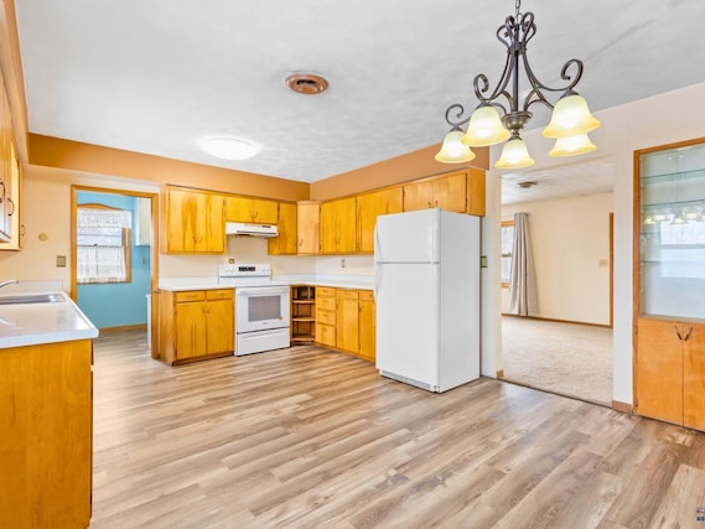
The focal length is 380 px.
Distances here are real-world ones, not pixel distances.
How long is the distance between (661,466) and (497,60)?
8.50 feet

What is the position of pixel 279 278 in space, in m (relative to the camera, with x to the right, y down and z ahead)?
(-1.10, 0.21, 5.65)

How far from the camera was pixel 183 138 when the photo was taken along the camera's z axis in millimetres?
3683

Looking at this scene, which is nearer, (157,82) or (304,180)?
(157,82)

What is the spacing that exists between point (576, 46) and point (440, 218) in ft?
5.20

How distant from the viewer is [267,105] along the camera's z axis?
2.94 m

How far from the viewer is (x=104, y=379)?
3737mm

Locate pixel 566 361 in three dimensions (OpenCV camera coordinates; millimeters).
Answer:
(2543, 1148, 4495)

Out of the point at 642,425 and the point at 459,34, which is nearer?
the point at 459,34

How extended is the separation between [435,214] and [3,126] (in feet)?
9.63

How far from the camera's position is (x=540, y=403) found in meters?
3.18

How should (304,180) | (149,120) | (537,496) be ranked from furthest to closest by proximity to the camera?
(304,180), (149,120), (537,496)

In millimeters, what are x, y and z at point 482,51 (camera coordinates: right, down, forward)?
(761, -1247, 2212)

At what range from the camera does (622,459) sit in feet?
7.53

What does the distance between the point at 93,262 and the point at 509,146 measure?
6558mm

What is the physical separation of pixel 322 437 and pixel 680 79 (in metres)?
3.42

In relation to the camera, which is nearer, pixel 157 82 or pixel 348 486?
pixel 348 486

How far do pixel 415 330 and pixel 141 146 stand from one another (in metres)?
3.42

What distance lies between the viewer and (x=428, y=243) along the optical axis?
3.45 m

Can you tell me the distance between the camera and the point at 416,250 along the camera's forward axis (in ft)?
11.6

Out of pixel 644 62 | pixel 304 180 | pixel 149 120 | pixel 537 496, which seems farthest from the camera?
pixel 304 180

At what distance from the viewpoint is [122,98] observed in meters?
2.83

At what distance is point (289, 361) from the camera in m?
4.42
